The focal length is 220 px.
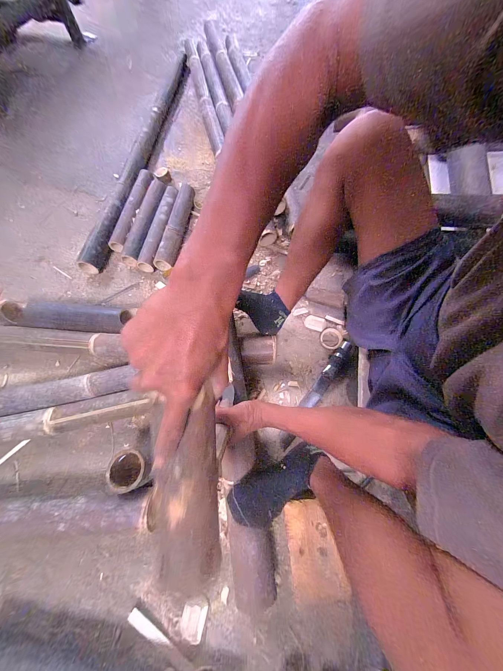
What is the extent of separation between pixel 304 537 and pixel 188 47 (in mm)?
2172

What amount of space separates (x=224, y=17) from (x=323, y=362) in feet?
7.832

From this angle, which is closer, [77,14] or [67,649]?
[67,649]

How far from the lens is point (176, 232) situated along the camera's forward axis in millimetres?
778

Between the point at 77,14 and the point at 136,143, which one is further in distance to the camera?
the point at 77,14

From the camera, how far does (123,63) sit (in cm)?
130.8

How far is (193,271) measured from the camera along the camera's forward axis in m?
0.181

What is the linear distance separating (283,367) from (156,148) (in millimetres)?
1088

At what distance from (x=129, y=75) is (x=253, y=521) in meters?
2.228

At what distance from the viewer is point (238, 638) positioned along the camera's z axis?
432 mm

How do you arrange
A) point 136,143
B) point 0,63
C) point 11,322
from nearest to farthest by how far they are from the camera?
point 11,322 → point 136,143 → point 0,63

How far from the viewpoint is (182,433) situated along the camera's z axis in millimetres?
218

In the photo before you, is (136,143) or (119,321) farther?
(136,143)

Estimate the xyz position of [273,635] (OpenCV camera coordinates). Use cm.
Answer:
(4.2, 58.3, 43.5)

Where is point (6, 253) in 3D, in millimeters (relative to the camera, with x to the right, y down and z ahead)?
(-850, -286, 778)

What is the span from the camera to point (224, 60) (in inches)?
44.00

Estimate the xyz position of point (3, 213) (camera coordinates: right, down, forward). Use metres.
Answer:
(-0.926, -0.455, 0.835)

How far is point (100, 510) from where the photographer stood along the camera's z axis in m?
0.447

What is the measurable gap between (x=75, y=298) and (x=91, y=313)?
0.552 ft

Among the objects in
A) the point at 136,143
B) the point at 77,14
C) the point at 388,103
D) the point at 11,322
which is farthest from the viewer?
the point at 77,14

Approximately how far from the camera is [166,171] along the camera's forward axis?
0.921 metres

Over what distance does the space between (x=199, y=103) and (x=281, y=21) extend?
1.287 m

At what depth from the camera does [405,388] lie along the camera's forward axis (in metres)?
0.378
